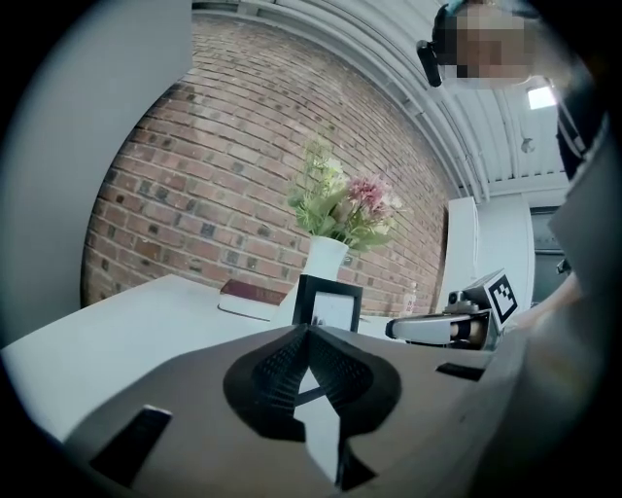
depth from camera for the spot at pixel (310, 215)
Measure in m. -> about 0.183m
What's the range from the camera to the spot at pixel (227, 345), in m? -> about 0.065m
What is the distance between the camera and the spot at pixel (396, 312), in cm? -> about 82.4cm
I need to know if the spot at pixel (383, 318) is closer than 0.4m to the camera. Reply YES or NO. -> NO
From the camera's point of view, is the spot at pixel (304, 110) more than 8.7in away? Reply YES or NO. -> YES
